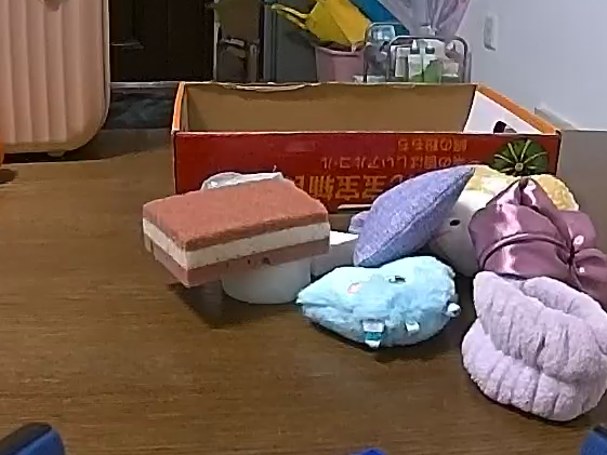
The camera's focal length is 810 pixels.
(1) Suppose the blue plush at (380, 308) is to be moved into the purple satin bow's column of the photo. Is the needed shift toward the left?
Solution: no
(2) Is less or more of the purple satin bow found on the photo's left half than on its right half?
Solution: less
